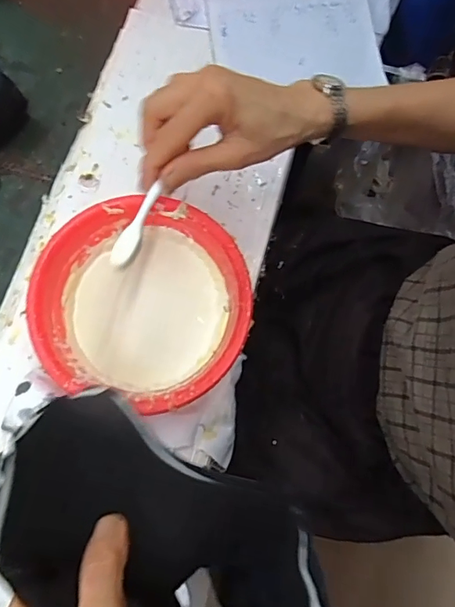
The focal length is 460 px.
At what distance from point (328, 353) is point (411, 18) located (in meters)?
0.524

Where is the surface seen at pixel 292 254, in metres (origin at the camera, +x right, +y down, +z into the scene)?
(0.080, -0.062, 0.569)

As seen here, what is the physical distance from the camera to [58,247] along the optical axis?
0.414 metres

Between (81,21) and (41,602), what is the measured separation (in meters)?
0.624

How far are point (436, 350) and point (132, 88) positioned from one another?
43.2 centimetres

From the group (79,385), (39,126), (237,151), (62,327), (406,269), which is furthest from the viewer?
(39,126)

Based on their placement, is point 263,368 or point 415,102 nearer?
point 415,102

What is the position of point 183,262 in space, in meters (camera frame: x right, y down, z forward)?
(-0.046, -0.044, 0.478)

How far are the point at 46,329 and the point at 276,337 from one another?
26.4 cm

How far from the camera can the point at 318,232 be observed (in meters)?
0.576

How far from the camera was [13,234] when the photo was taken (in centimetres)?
51.9

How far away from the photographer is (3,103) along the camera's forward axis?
0.505 meters

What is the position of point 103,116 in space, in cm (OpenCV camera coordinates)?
(-14.4, -21.6, 51.3)

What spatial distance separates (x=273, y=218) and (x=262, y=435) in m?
0.245

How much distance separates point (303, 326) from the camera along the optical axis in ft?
1.755

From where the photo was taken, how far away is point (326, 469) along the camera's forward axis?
50.0 cm

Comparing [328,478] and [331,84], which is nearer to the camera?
[331,84]

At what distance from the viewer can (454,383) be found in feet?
0.964

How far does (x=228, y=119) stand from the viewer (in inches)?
12.67

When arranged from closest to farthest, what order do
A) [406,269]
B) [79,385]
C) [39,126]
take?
[79,385], [406,269], [39,126]

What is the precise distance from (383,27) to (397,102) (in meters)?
0.304

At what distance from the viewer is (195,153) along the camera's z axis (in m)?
0.339
